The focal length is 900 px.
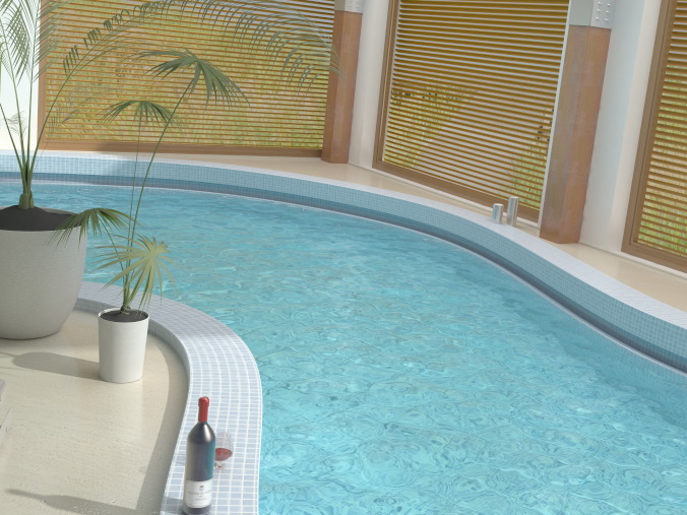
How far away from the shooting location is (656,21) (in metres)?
8.48

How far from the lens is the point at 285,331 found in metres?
6.46

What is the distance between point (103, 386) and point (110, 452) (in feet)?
2.39

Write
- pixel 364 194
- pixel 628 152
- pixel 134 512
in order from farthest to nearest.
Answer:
pixel 364 194 > pixel 628 152 > pixel 134 512

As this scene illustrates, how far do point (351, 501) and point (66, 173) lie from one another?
25.9ft

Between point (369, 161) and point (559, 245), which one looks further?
point (369, 161)

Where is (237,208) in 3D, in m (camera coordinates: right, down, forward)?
(-1.23, -0.57, 10.62)

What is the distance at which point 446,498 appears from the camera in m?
4.28

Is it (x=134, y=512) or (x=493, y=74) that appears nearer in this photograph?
(x=134, y=512)

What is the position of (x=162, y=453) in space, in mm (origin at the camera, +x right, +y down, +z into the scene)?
(-769, 836, 3945)

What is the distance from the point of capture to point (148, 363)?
4951 mm

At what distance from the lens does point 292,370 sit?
5.74 meters

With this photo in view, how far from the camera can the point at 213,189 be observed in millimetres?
11510

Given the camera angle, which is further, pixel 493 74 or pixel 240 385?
pixel 493 74

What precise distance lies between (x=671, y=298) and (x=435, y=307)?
1979 mm

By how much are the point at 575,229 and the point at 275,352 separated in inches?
171

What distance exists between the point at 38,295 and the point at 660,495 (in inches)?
135

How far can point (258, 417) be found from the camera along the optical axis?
4.18m

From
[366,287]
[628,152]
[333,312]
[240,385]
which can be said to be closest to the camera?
[240,385]

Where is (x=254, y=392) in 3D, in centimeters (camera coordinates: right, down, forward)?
(-43, 66, 447)

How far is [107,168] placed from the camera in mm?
11160

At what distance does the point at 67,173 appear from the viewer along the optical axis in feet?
36.2

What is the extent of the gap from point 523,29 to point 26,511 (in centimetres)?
868
